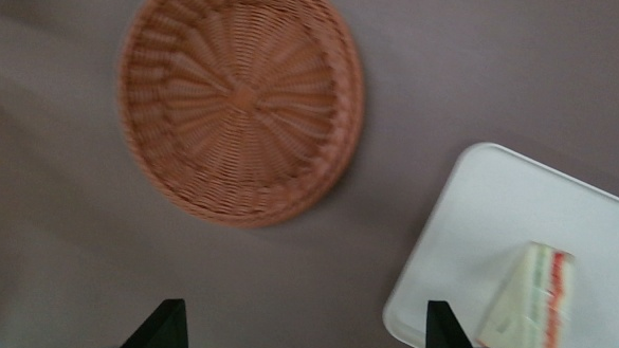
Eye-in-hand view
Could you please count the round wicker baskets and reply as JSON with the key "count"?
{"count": 1}
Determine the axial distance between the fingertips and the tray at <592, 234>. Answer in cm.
28.6 cm
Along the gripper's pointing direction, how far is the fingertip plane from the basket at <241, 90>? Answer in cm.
34.6 cm
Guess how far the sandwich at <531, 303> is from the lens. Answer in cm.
42.9 cm
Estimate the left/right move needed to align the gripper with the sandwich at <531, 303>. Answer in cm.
right: 21.4 cm
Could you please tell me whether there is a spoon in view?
No, there is no spoon in view.
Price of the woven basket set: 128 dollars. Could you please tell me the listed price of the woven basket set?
128 dollars
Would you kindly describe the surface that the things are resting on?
They are resting on a plain, smooth, greyish-brown surface.
